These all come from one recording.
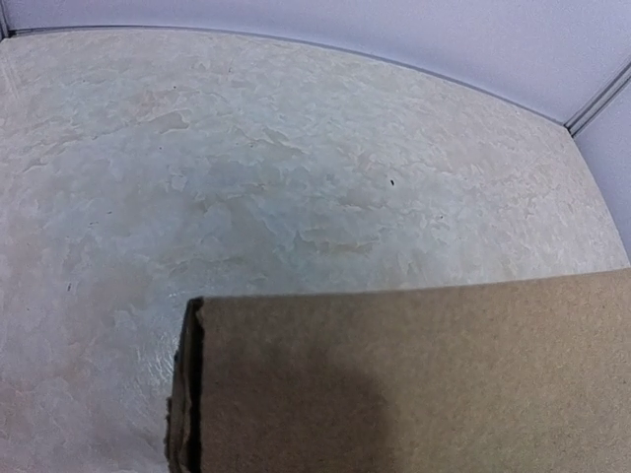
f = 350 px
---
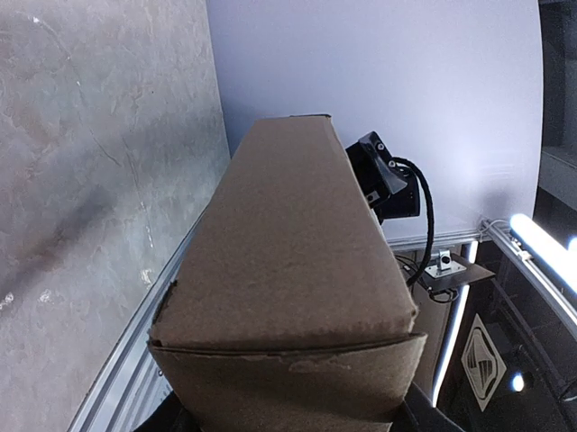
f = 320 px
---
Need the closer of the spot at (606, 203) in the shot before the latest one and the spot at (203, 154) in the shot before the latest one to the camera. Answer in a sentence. The spot at (203, 154) in the shot before the latest one is in front.
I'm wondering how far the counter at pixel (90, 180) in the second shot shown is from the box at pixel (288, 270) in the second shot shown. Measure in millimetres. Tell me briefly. Looks like 265mm.
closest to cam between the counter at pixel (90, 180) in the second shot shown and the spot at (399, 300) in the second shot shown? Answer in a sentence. It's the spot at (399, 300) in the second shot shown.
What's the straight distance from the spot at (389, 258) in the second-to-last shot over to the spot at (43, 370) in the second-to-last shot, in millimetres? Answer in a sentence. The distance is about 309mm.
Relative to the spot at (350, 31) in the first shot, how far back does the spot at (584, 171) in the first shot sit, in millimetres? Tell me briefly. 87mm more distance.
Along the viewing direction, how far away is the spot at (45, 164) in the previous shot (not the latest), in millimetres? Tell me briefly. 260mm, roughly.
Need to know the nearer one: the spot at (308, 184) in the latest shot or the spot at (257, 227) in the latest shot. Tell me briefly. Looks like the spot at (257, 227) in the latest shot.
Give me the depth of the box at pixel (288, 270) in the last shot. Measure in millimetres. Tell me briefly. Somewhere near 67mm.
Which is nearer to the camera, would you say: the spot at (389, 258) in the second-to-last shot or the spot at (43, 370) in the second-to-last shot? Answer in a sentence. The nearer one is the spot at (43, 370) in the second-to-last shot.
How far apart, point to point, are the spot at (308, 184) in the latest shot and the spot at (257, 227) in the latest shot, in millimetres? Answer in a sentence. That's roughly 29mm.
